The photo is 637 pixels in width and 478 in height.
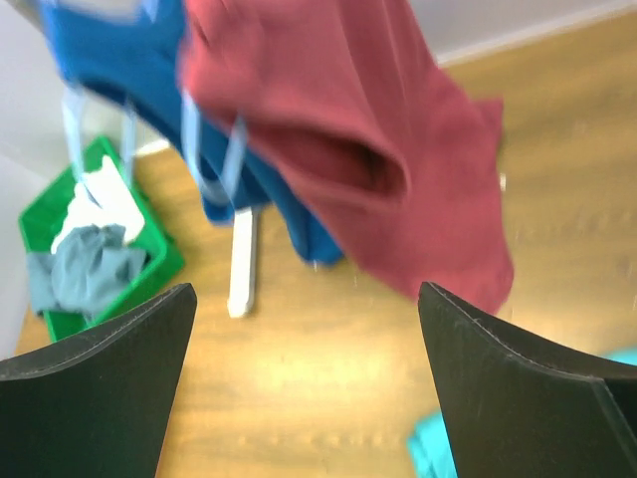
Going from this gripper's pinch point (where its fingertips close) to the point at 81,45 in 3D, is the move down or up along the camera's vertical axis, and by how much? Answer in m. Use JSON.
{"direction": "up", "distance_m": 0.128}

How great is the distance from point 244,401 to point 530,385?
504 millimetres

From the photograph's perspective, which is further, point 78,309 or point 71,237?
point 71,237

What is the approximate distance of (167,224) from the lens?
693 mm

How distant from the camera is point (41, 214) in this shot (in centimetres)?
79.4

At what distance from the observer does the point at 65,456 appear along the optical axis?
7.5cm

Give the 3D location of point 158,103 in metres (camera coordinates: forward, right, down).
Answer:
(0.264, -0.111, -0.094)

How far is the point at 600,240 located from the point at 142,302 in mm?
639

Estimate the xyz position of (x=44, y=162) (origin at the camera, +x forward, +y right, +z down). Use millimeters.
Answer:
(856, -614, -174)

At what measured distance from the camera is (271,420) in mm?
493

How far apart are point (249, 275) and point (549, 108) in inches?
18.10

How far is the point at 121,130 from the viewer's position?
761 millimetres

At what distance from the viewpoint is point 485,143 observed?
49.8 cm

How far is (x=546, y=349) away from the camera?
0.083 metres

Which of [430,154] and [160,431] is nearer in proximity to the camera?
[160,431]

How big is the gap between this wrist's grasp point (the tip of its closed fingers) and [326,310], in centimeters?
37.6

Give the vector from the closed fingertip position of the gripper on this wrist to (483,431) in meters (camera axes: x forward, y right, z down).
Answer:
(-0.058, 0.044, 0.025)

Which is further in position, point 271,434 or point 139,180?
point 139,180

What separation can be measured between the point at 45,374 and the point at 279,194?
340 millimetres

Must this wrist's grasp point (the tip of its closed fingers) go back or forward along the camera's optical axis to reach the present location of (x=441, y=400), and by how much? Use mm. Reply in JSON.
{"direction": "back", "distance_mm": 26}

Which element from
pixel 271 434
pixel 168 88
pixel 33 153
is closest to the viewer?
pixel 168 88

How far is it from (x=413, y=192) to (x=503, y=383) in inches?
17.19

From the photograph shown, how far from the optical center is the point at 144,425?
4.21 inches

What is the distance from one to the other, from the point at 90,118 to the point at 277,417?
0.635m

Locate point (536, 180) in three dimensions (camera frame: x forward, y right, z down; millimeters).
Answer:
(472, 263, -74)

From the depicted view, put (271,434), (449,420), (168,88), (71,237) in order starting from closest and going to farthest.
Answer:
(449,420) < (168,88) < (271,434) < (71,237)

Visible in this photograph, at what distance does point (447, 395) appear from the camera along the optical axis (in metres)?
0.117
